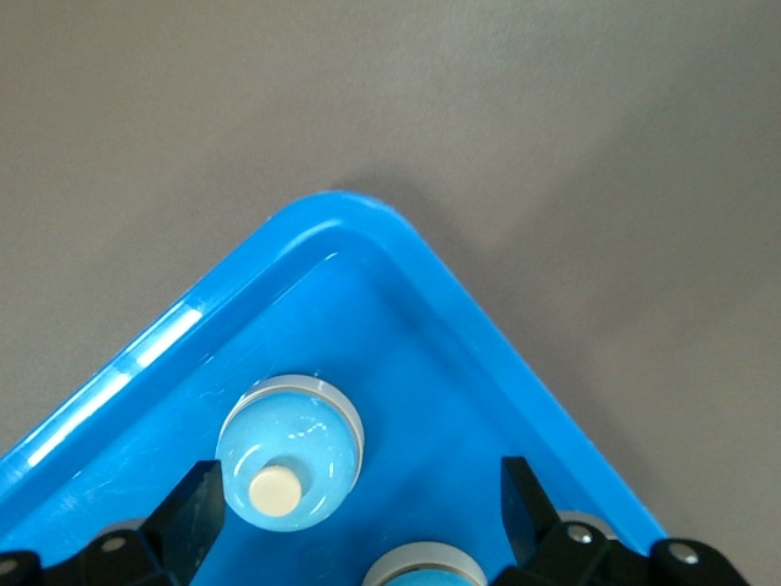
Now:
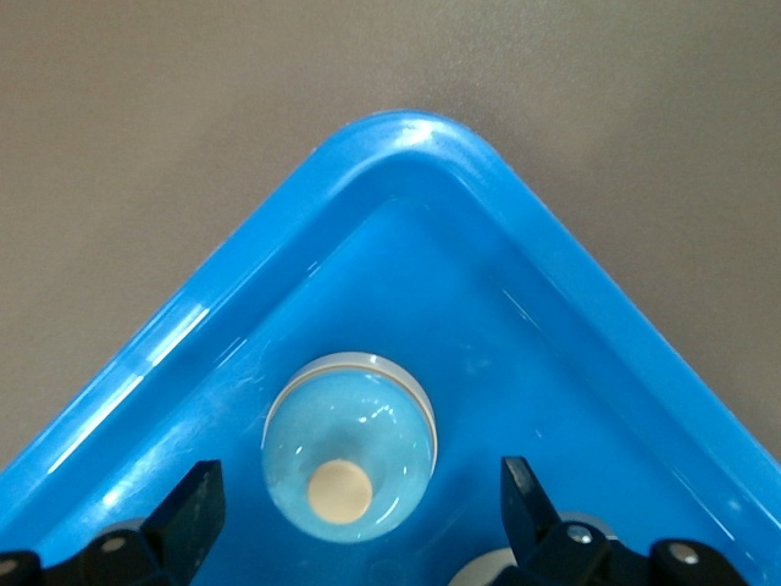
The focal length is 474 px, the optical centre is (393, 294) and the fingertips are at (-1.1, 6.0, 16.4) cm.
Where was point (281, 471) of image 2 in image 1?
[230, 472]
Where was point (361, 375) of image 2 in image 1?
[303, 396]
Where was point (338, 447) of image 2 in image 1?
[278, 455]
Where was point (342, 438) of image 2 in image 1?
[282, 448]
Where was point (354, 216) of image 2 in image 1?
[306, 265]
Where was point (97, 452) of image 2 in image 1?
[76, 450]
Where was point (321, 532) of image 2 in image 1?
[261, 522]
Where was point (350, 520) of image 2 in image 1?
[284, 514]
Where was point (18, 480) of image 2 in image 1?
[4, 474]
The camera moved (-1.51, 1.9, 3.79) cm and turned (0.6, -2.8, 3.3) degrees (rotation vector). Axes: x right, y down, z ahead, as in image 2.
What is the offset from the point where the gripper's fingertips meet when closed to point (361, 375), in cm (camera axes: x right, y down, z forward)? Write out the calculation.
Match in image 1: (303, 396)
Lens distortion: small
Without the rotation = (303, 396) rotated by (-0.6, 2.8, -3.3) degrees = (333, 405)
Shift in y = 405 - 375 = 30 px
Pixels from centre = 405 - 294 = 111 px
Depth = (focal length * move down - pixels from centre * move ahead) / shift = (474 * 1.9 - 111 * 3.79) / 30 = (900.6 - 420.69) / 30 = 479.91 / 30 = 16.0 cm
Right of the camera = (x - centre x) * depth / focal length = (361 - 393) * 16.0 / 474 = -1.1 cm
Down from the camera = (y - centre y) * depth / focal length = (375 - 294) * 16.0 / 474 = 2.7 cm
From the fingertips = (right, down, depth) - fingertips = (-1.1, 2.7, 16.0) - (-1.1, 6.0, 16.4) = (0.0, -3.3, -0.4) cm
Between the fingers? no
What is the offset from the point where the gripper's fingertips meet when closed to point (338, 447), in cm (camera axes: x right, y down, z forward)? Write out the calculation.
Match in image 1: (278, 455)
Lens distortion: small
Without the rotation = (278, 455) rotated by (-0.6, 2.8, -3.3) degrees = (311, 465)
Shift in x = 311 - 338 = -27 px
Pixels from centre = 311 - 393 = -82 px
Depth = (focal length * move right - pixels from centre * move ahead) / shift = (474 * (-1.51) - (-82) * 3.79) / (-27) = (-715.74 - (-310.78)) / (-27) = -404.96 / (-27) = 15.0 cm
Right of the camera = (x - centre x) * depth / focal length = (338 - 393) * 15.0 / 474 = -1.7 cm
Down from the camera = (y - centre y) * depth / focal length = (447 - 294) * 15.0 / 474 = 4.8 cm
From the fingertips = (right, down, depth) - fingertips = (-1.7, 4.8, 15.0) - (-1.1, 6.0, 16.4) = (-0.6, -1.2, -1.4) cm
Between the fingers? maybe
